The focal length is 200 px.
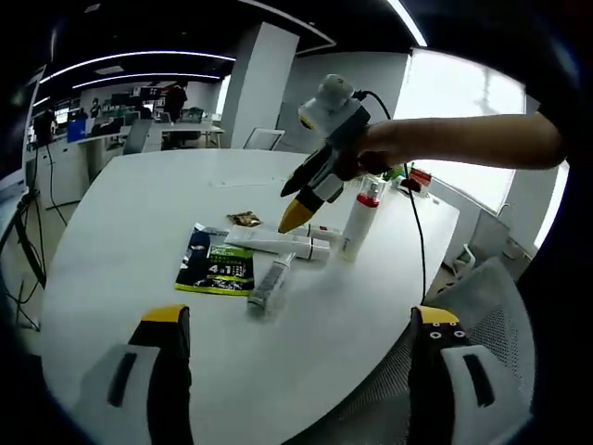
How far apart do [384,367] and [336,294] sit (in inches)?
5.59

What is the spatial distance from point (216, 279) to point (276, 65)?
10.741 ft

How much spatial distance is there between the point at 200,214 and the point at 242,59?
124.00 inches

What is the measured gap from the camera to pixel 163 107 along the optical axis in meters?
2.832

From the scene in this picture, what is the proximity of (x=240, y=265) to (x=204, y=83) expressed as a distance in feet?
22.392

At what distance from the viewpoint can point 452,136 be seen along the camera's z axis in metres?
0.164

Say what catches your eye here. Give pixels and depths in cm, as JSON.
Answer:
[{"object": "white table", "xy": [139, 213], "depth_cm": 33.4}, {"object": "green-and-black sachet", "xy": [216, 264], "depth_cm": 28.4}, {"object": "long white tube", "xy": [279, 244], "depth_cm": 34.3}, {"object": "grey-silver tube", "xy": [271, 282], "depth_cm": 25.1}, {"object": "red cap", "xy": [368, 199], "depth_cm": 32.9}, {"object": "small gold packet", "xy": [246, 219], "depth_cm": 42.8}]

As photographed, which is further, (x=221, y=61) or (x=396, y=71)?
(x=221, y=61)

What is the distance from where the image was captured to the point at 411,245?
1.685 feet

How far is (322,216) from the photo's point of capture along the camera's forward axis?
53.7 centimetres

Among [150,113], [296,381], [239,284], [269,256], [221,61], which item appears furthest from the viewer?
[221,61]

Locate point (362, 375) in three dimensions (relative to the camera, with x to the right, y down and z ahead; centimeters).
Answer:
(7.5, 18.7, 17.5)

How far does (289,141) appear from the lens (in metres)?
3.610

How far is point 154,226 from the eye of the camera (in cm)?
31.6

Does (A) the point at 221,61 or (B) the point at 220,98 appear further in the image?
(B) the point at 220,98

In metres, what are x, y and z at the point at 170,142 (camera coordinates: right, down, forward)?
(-2.336, -1.416, 2.706)

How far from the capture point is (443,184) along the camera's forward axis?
191.0 cm

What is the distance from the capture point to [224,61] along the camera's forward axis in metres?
3.947
